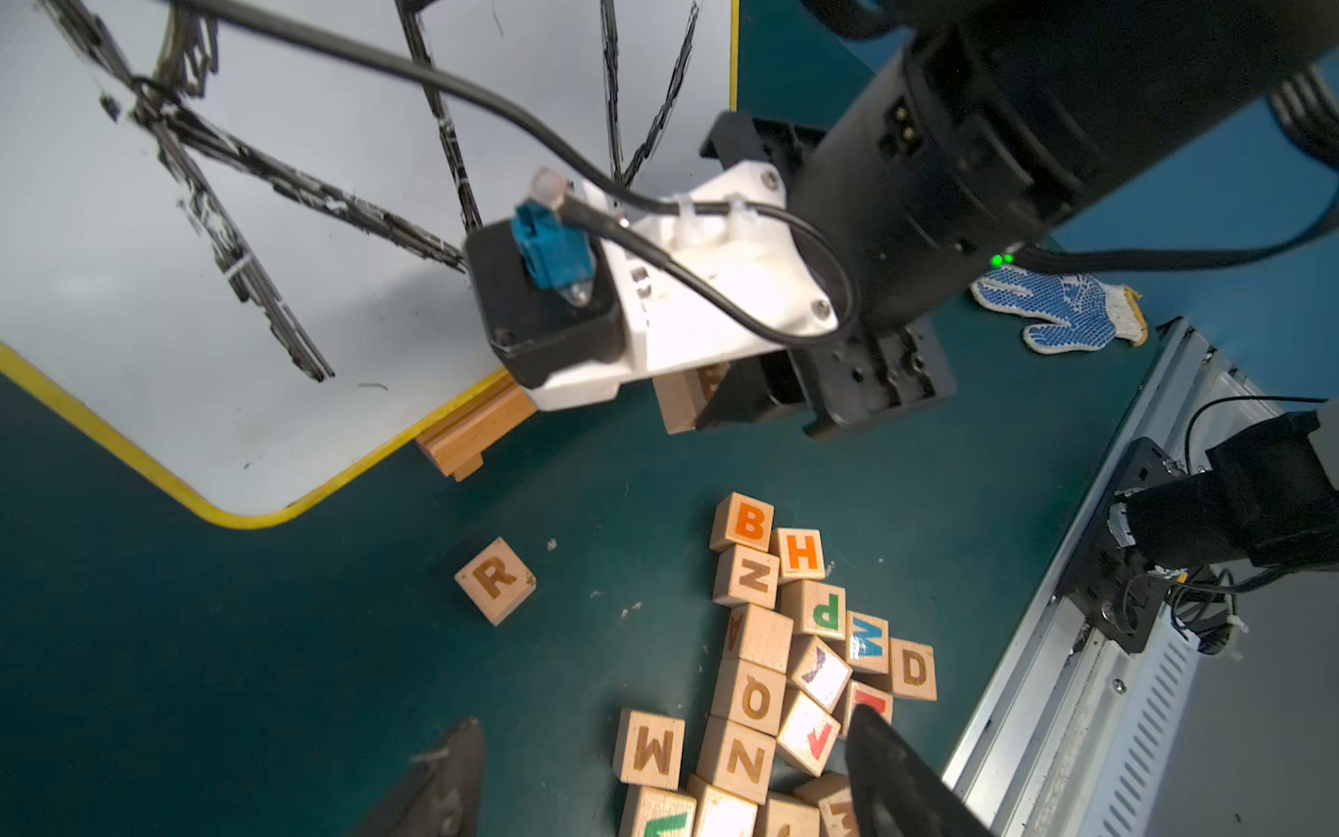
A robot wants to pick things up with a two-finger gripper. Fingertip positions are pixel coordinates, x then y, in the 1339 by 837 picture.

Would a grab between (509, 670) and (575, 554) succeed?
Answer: No

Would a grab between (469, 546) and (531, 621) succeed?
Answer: Yes

